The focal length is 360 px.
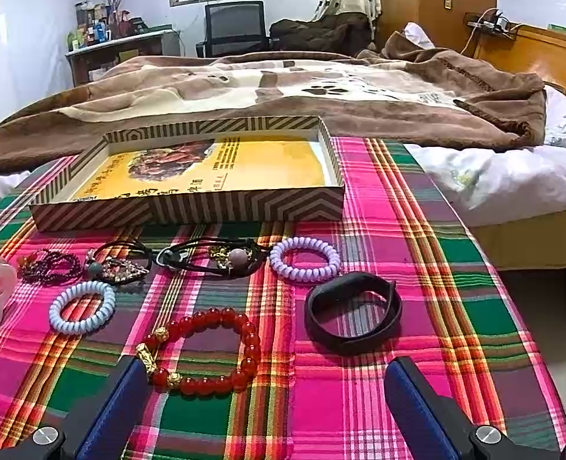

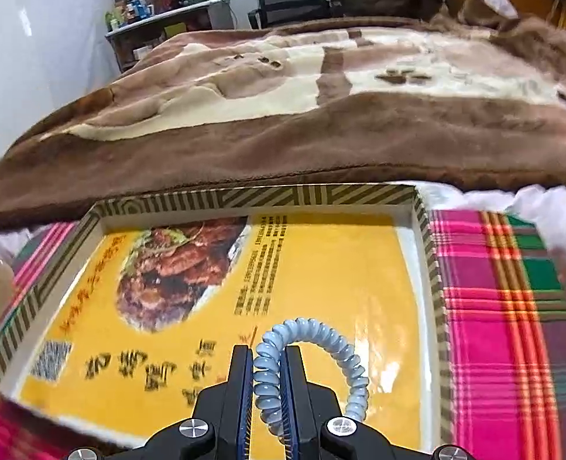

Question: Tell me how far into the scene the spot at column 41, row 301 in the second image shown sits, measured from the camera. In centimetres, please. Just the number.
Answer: 27.2

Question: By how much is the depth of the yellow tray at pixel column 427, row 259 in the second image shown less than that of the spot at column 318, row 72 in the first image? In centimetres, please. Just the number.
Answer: 107.9

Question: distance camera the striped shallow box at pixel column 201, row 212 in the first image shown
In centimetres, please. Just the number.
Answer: 32.1

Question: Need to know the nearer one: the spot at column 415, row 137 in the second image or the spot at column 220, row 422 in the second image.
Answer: spot at column 220, row 422 in the second image

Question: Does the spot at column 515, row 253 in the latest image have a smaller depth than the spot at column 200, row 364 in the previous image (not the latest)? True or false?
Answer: false

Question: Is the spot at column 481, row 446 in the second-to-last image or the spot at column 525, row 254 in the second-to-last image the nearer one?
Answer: spot at column 481, row 446 in the second-to-last image

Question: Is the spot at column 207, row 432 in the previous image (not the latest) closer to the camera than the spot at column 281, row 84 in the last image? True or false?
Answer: true

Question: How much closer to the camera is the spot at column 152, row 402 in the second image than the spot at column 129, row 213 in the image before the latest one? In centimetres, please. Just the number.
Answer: 11.4

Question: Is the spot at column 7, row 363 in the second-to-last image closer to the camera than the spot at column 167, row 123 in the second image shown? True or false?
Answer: true

